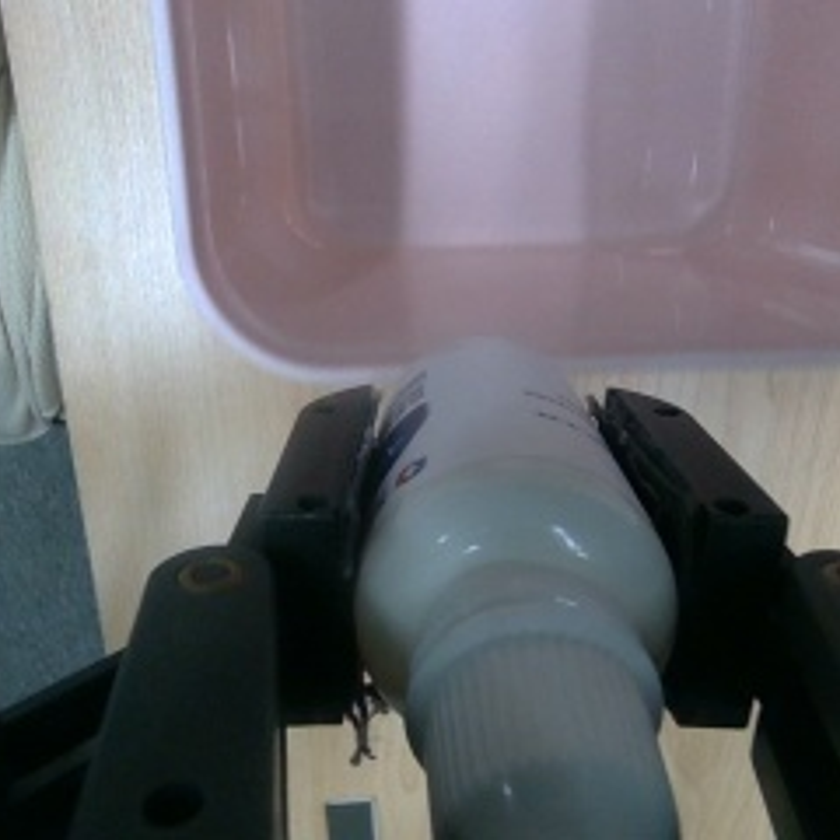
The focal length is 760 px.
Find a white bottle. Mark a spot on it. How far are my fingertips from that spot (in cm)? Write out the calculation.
Where the fingertips would meet: at (472, 463), depth ≈ 11.2 cm
White bottle: at (523, 558), depth ≈ 6.9 cm
Ahead = object depth - fingertip depth = 6.9 - 11.2 = -4.3 cm
Right of the fingertips ≈ 0.1 cm
Down from the fingertips ≈ 0.6 cm
Total distance = √(ahead² + right² + down²) = √((-4.3)² + 0.1² + 0.6²) = 4.3 cm
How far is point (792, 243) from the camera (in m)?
0.237
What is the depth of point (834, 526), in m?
0.299
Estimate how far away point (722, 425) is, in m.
0.281
